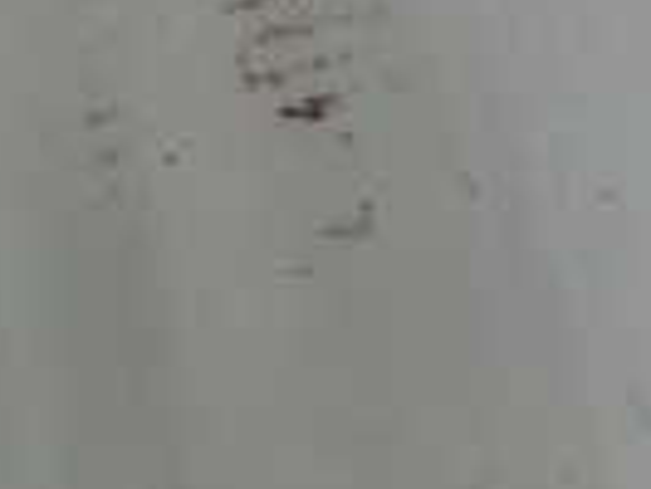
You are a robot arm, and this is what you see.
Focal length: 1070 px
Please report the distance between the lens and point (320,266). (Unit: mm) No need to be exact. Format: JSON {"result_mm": 277}
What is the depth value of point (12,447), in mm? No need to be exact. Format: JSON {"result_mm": 249}
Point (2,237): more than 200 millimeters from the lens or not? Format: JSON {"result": true}
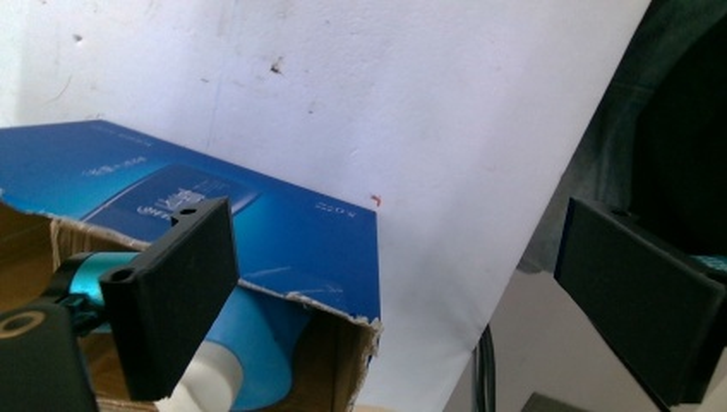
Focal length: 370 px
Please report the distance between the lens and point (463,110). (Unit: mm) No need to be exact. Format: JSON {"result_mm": 304}
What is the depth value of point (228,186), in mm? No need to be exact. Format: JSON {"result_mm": 263}
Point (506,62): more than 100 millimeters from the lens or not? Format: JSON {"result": true}
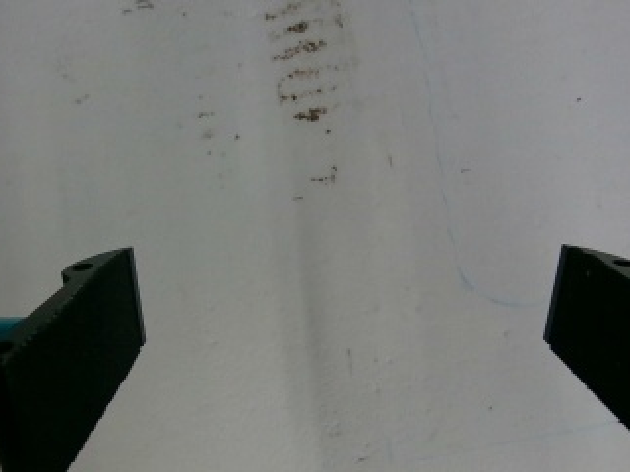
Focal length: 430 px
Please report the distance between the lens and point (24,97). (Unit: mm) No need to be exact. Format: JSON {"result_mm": 214}
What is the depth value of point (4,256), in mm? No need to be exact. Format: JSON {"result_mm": 216}
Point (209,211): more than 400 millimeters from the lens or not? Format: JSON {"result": false}
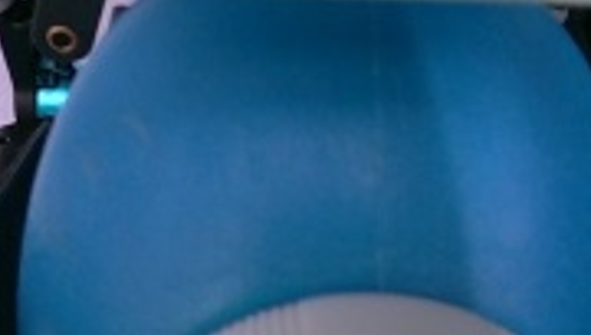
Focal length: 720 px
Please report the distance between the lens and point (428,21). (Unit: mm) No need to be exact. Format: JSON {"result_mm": 70}
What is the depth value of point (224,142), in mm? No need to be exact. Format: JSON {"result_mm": 65}
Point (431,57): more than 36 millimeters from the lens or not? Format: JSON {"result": true}
